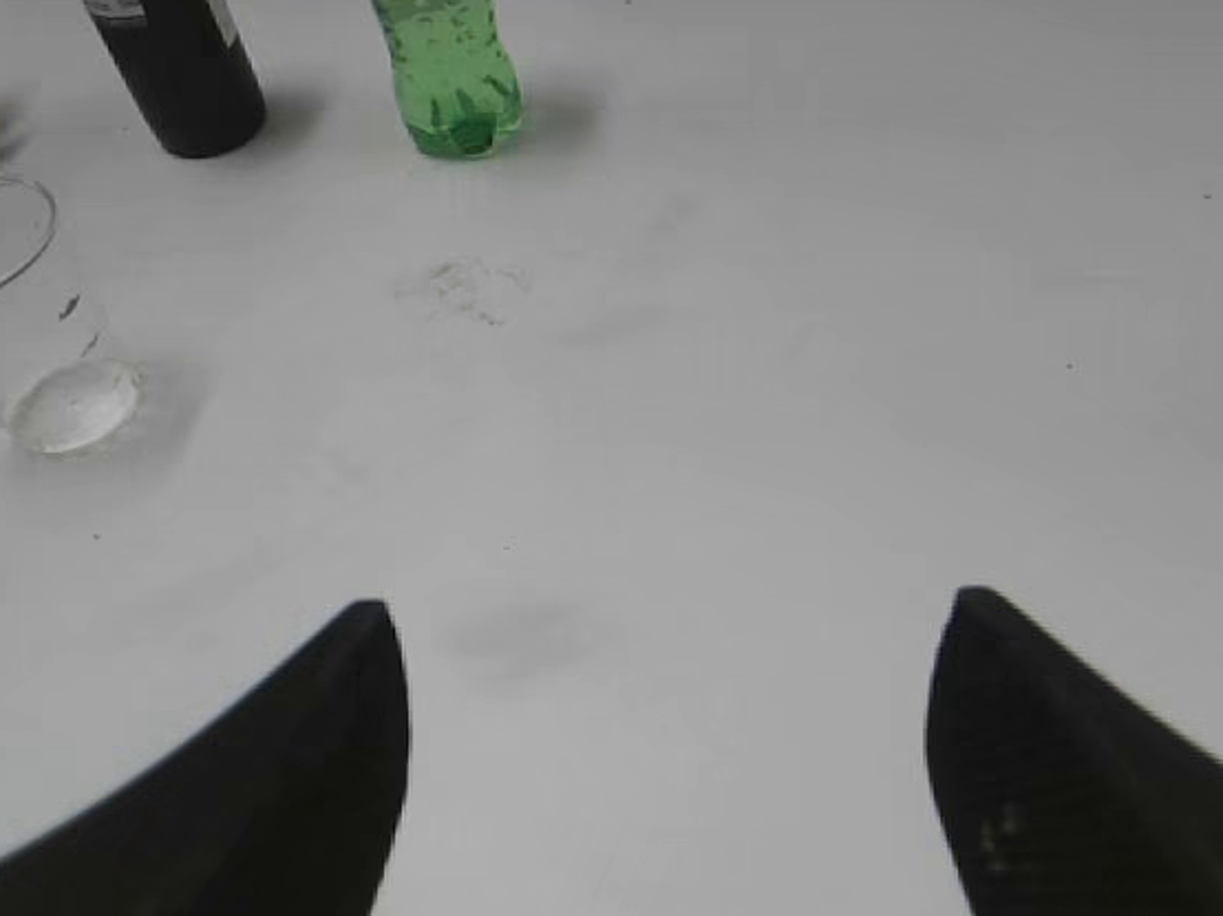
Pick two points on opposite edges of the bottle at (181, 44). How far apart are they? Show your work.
True size ≈ 5.8 cm
Edge pixels: (122, 74), (231, 19)
Apparent size = √((231 - 122)² + (74 - 19)²) = 122 px
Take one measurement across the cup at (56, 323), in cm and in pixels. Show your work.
True size ≈ 10.0 cm
Edge pixels: (56, 206), (56, 453)
Apparent size = 453 - 206 = 247 px
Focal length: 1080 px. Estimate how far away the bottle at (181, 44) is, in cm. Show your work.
Distance = focal length · true size / apparent size = 1080 · 5.8 / 122 = 51.3 cm
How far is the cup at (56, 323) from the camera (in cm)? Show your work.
Distance = focal length · true size / apparent size = 1080 · 10.0 / 247 = 43.7 cm
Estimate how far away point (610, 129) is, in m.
0.551
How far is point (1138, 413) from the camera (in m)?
0.416
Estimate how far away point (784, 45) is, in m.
0.585
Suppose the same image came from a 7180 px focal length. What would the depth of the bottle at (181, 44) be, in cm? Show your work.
Distance = focal length · true size / apparent size = 7180 · 5.8 / 122 = 341.3 cm
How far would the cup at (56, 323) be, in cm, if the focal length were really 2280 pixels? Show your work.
Distance = focal length · true size / apparent size = 2280 · 10.0 / 247 = 92.3 cm
